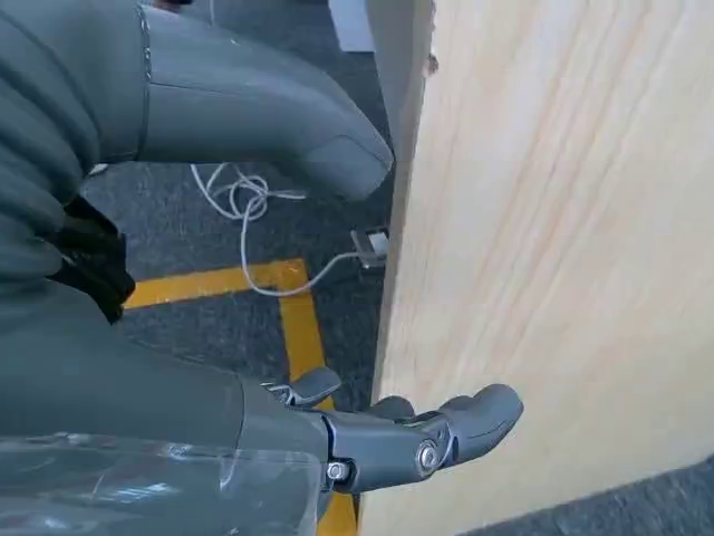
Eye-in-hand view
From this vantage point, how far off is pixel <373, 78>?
Roughly 147.2 cm
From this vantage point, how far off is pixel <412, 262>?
Roughly 20.9 cm
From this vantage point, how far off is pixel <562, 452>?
Roughly 49.1 cm
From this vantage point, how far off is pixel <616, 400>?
Roughly 40.8 cm
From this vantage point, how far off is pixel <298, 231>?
Roughly 104.9 cm
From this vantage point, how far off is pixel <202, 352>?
Roughly 84.3 cm
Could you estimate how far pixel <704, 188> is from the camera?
Roughly 21.5 cm
